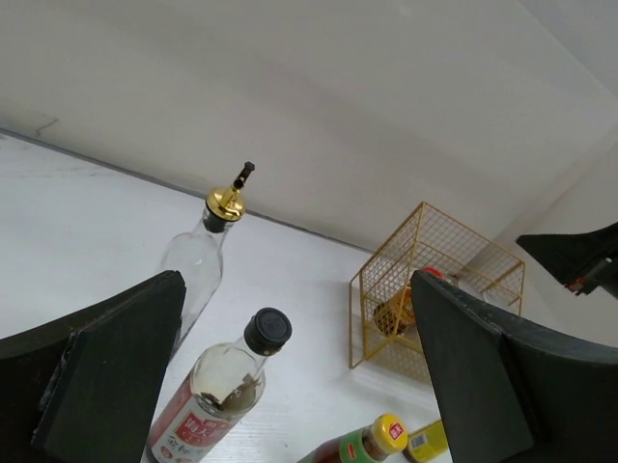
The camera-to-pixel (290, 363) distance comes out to 573 mm.
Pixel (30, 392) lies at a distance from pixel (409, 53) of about 698 mm.
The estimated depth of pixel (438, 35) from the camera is 624 mm.
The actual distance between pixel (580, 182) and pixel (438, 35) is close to 566 mm.
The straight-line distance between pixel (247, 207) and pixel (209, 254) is 453 mm.
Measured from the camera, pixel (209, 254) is 357 mm away.
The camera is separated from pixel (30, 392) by 66 mm.
